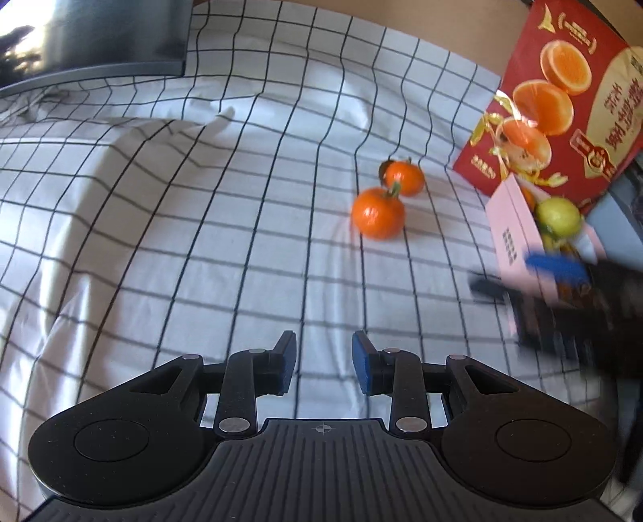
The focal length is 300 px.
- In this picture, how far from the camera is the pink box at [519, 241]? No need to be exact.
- Approx. 28 cm
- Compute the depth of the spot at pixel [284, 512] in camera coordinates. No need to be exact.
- Approx. 4 cm
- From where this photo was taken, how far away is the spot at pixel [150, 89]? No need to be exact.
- Approx. 31 cm
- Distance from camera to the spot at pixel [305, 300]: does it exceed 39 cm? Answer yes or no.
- No
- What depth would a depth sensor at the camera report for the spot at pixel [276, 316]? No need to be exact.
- Approx. 21 cm
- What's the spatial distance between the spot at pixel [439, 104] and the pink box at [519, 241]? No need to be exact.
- Approx. 24 cm
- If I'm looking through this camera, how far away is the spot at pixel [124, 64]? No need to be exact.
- Approx. 21 cm
